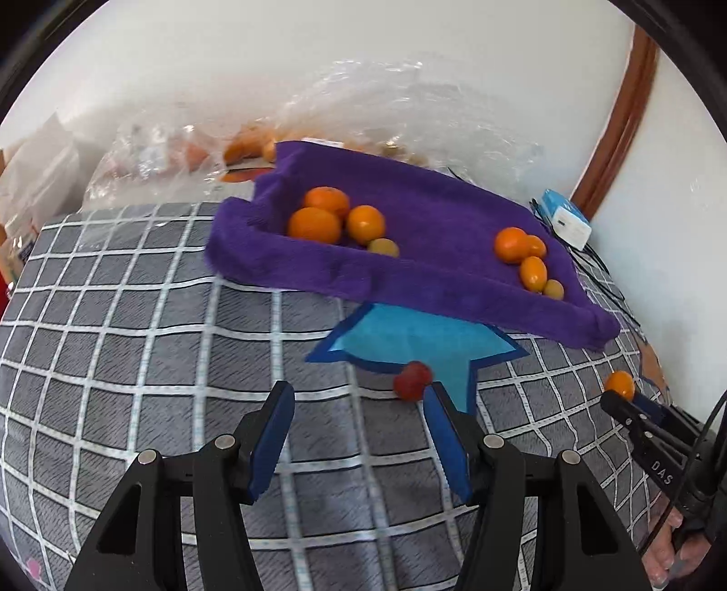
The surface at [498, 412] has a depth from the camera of 162 mm.
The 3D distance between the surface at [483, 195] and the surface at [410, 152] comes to 118 mm.
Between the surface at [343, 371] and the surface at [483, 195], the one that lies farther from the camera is the surface at [483, 195].
